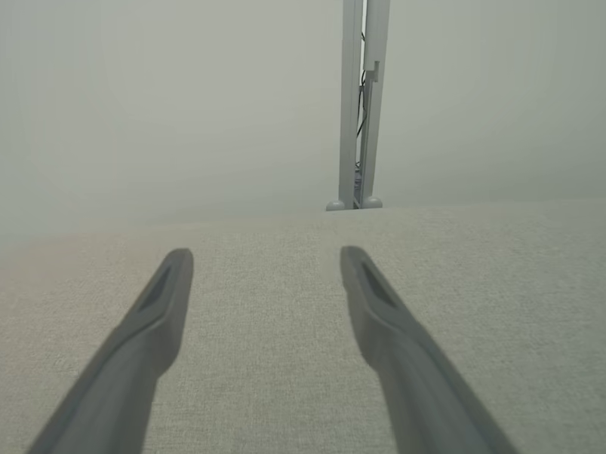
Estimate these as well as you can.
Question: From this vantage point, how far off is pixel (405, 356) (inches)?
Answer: about 3.0 in

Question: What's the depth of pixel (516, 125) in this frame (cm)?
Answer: about 73.1 cm

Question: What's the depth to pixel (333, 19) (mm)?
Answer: about 619 mm

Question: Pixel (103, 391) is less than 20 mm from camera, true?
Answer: no

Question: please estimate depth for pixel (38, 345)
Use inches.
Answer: about 11.3 in

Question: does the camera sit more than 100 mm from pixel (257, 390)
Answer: yes

